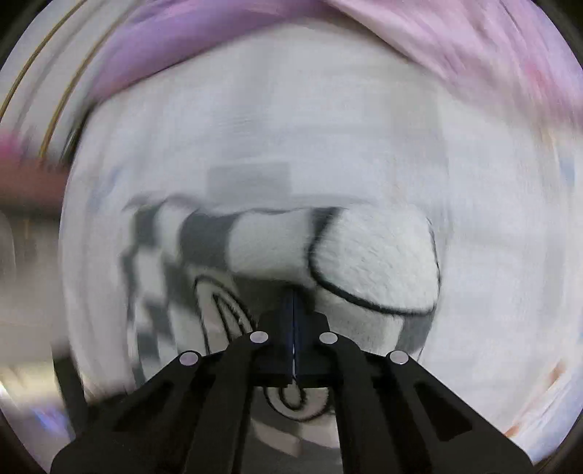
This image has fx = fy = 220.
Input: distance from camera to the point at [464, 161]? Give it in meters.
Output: About 0.200 meters
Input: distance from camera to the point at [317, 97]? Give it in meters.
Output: About 0.259 meters
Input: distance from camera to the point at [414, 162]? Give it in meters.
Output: About 0.219 meters
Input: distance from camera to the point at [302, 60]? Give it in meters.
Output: About 0.269 meters
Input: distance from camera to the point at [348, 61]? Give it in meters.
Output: About 0.251 meters
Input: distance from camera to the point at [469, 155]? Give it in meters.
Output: About 0.198 meters
